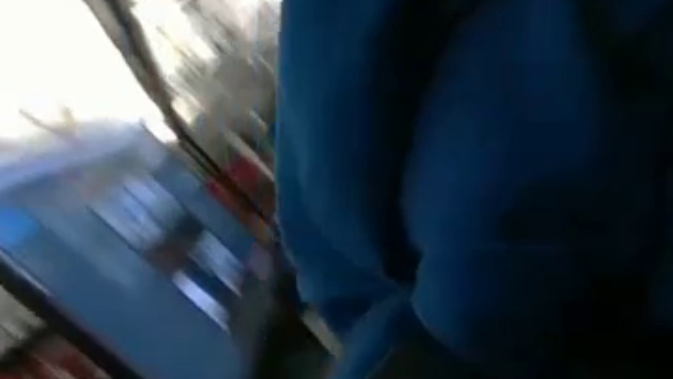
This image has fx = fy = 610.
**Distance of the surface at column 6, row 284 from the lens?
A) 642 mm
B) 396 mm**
A

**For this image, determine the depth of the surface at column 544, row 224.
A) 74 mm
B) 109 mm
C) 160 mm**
A

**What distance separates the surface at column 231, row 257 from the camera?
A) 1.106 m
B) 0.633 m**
A

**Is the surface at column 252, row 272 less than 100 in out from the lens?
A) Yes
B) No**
A

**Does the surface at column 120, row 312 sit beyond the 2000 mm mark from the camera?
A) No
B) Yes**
A

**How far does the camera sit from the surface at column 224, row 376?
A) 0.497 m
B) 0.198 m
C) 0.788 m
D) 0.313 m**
C

